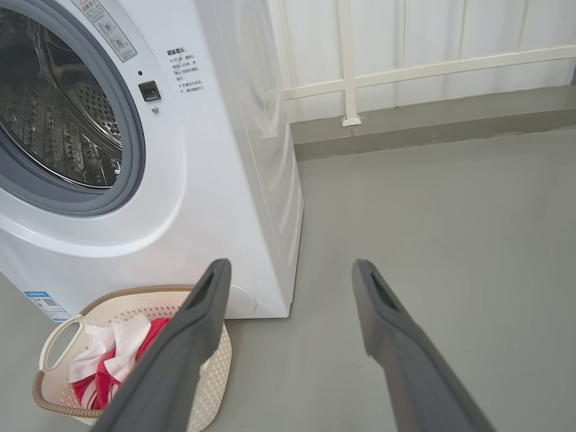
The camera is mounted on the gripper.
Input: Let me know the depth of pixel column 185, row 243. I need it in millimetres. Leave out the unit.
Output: 569
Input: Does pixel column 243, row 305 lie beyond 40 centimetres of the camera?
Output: Yep
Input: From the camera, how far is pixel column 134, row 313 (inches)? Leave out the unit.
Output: 26.6
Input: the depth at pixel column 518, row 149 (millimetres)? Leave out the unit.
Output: 1177
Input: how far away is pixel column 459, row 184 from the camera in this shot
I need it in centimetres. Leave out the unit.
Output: 105.1
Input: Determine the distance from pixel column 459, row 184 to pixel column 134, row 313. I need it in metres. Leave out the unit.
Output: 1.054
